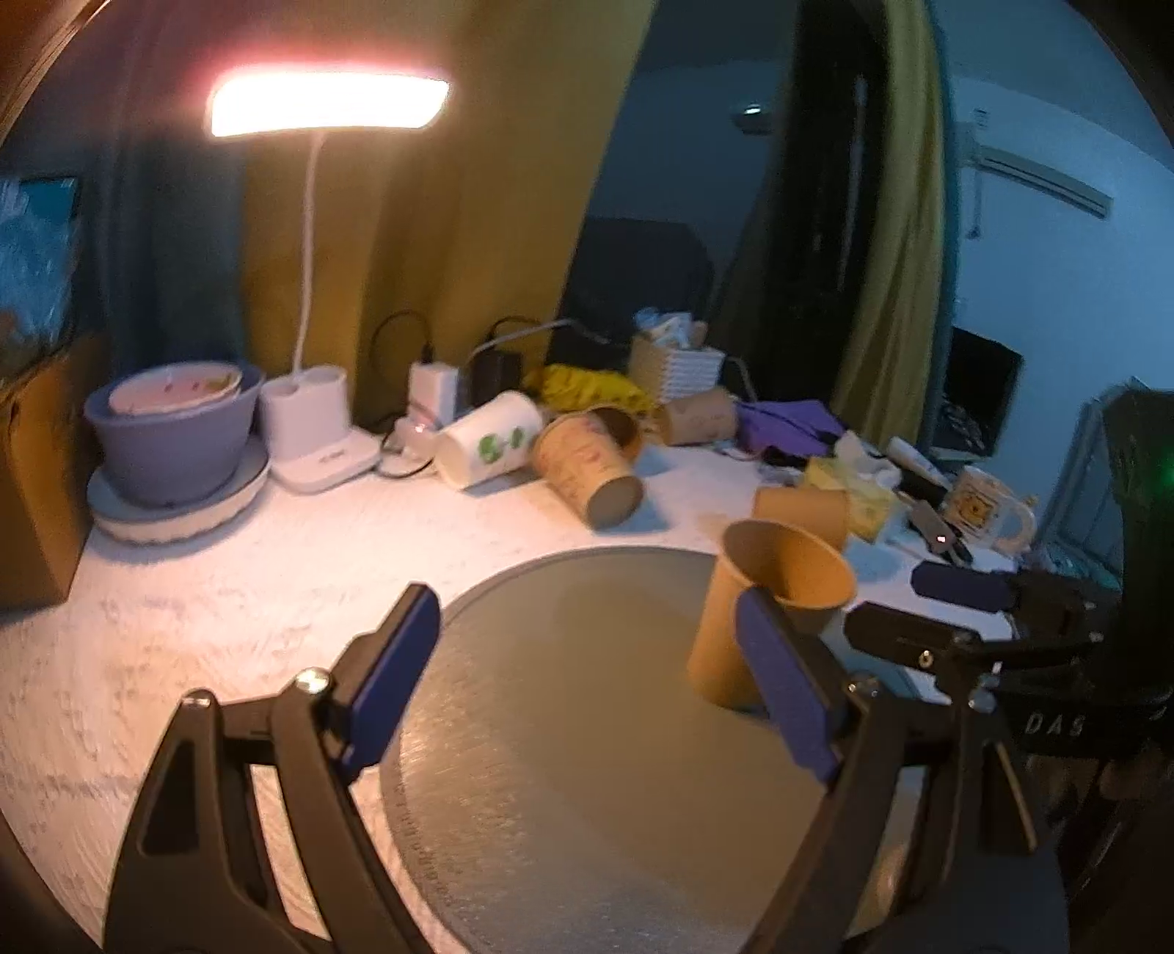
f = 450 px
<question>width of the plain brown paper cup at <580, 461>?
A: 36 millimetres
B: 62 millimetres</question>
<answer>B</answer>
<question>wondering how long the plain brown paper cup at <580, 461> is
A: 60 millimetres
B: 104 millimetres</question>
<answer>B</answer>
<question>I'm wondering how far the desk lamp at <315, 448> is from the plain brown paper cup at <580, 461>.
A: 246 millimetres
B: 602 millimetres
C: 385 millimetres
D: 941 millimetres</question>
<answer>A</answer>
